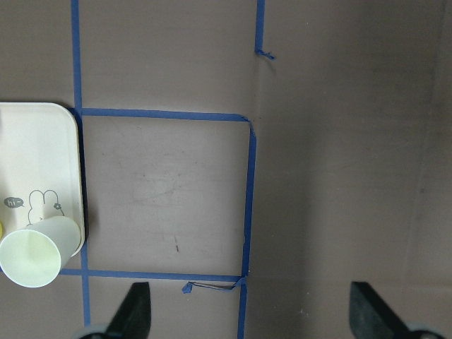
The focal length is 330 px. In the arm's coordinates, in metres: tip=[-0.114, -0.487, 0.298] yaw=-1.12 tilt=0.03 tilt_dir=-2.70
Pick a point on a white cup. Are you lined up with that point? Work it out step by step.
White cup: pixel (35, 252)
Going straight down, the gripper lands at: (238, 180)
Gap right in the image ≈ -0.281 m
Gap up in the image ≈ -0.091 m
Image right, in the arm's axes = (cos(yaw), sin(yaw)) = (cos(-1.12), sin(-1.12)) = (0.436, -0.900)
Image up, in the arm's axes = (-sin(yaw), cos(yaw)) = (0.900, 0.436)
Move = gap right · image right + gap up · image up = -0.281 · (0.436, -0.900) + (-0.091) · (0.900, 0.436) = (-0.204, 0.213) m
Target = tip + move = (-0.114, -0.487) + (-0.204, 0.213) = (-0.318, -0.274) m
Length of the move = √((-0.204)² + 0.213²) = 0.295 m
Lined up (within 0.02 m)? 0.295 ≥ 0.02, so no
